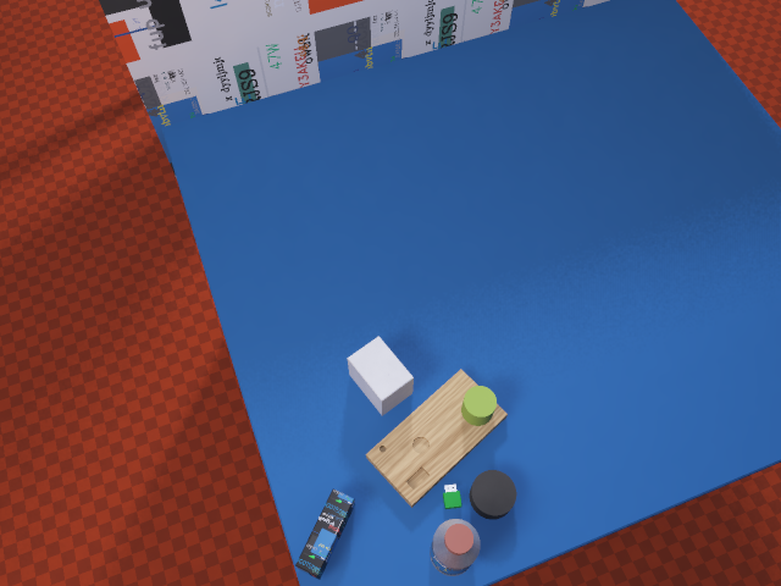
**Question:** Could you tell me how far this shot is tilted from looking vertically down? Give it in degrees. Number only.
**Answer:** 28

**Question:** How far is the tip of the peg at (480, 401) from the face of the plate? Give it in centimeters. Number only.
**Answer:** 3.6

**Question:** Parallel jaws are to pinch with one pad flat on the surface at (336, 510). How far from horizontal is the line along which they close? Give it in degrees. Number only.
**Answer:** 90

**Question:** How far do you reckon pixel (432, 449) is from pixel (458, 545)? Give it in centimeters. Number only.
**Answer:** 15.6

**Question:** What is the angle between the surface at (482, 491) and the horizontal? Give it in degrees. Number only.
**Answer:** 0

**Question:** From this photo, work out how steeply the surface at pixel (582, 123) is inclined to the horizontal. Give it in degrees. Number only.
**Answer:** 0

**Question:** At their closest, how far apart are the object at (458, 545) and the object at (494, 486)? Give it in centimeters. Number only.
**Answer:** 3.0

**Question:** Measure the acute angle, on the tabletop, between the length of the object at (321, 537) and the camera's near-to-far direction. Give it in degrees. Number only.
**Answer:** 25

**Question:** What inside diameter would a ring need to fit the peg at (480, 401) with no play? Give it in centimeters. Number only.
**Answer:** 4.0

